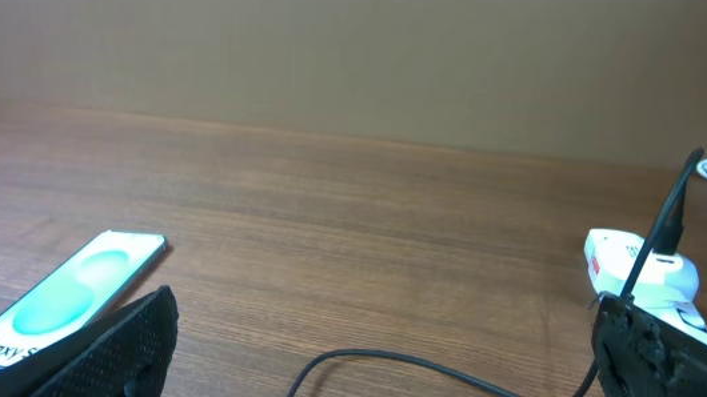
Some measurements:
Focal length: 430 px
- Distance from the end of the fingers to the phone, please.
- 13.9 inches
